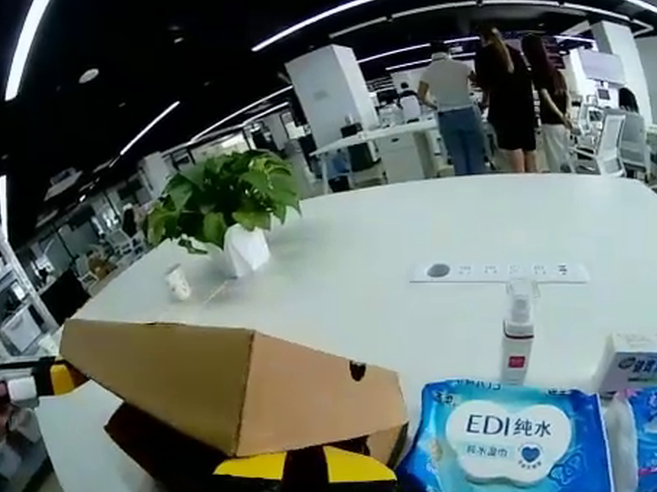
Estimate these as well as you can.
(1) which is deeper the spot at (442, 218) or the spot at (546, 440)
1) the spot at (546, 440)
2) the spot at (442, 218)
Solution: 2
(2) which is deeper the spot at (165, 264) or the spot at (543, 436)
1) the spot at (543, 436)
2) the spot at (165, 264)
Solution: 2
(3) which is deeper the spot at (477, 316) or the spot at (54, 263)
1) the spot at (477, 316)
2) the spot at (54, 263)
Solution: 2
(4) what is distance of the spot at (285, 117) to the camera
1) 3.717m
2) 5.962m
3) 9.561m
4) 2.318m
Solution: 2
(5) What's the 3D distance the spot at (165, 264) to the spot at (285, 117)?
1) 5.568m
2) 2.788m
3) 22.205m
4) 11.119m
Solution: 1
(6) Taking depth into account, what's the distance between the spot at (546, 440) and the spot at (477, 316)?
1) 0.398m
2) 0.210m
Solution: 2
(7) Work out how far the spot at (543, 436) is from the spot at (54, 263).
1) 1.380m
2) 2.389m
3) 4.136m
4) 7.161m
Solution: 4
